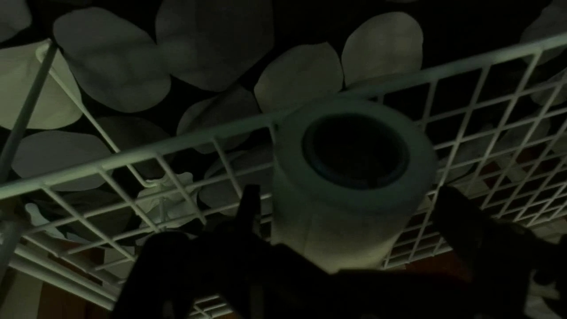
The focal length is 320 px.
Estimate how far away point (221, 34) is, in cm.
26.2
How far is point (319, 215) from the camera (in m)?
0.118
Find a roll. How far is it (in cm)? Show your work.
Position in the image: (343, 225)
Edge pixels: (274, 145), (410, 216)
Apparent span = sqrt((410 - 274)**2 + (216 - 145)**2) = 153 px
Actual span ~ 5.7 cm
Depth = focal length * actual span / apparent span = 320 * 5.7 / 153 = 11.9 cm
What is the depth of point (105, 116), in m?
0.312
